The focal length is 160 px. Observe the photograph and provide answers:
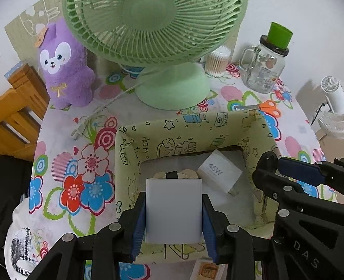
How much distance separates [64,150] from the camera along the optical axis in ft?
0.92

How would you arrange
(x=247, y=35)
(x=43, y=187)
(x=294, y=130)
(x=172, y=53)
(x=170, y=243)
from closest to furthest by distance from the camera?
1. (x=170, y=243)
2. (x=172, y=53)
3. (x=43, y=187)
4. (x=294, y=130)
5. (x=247, y=35)

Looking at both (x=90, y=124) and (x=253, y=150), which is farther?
(x=90, y=124)

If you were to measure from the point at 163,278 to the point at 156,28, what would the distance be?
0.33 m

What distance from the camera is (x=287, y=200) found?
0.08 m

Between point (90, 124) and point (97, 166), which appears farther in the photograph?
point (90, 124)

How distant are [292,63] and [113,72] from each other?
24.80 inches

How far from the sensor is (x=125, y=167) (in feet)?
0.57

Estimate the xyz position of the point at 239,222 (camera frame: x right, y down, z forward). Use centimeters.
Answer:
(10.6, 12.4, 20.7)

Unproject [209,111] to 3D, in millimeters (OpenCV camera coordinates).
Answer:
(77, -61, 323)

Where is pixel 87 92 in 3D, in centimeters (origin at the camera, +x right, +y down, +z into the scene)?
(-19.5, -11.6, 32.5)

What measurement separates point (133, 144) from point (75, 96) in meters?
0.22

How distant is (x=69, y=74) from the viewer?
0.878 feet

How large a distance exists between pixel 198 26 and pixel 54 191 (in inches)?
13.83

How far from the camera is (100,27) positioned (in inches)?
5.27

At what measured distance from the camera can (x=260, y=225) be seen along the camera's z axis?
173 mm

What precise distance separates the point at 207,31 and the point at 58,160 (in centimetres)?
34.2

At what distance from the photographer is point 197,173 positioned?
0.781 feet

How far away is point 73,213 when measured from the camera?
0.22 m

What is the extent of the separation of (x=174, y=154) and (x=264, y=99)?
285 millimetres

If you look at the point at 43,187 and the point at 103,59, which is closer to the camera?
the point at 43,187

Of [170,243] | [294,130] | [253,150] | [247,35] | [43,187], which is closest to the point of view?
[170,243]

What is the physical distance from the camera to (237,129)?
8.38 inches
